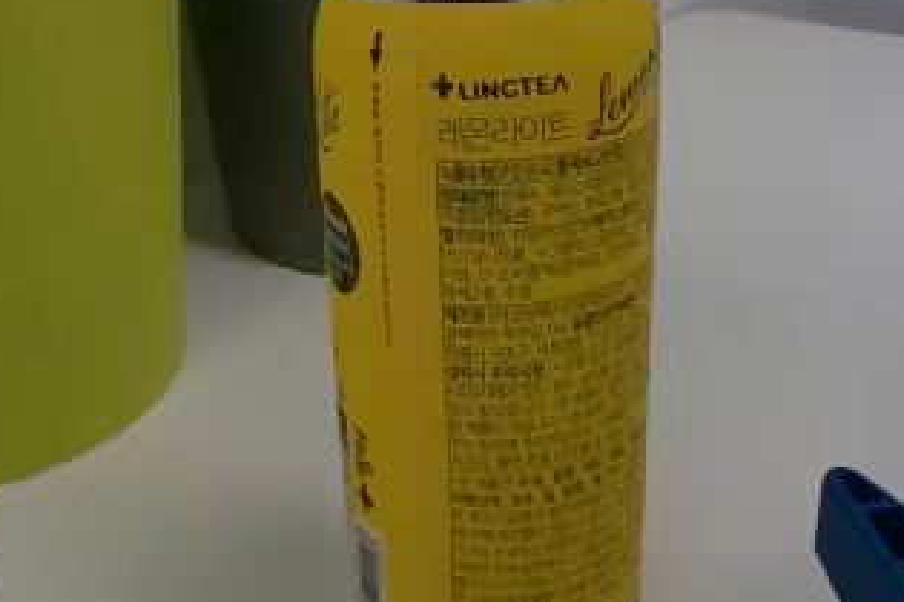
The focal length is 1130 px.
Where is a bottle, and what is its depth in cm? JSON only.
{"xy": [489, 93], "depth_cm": 17.7}
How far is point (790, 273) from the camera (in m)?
0.449
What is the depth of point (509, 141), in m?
0.180
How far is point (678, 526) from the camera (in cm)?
30.7
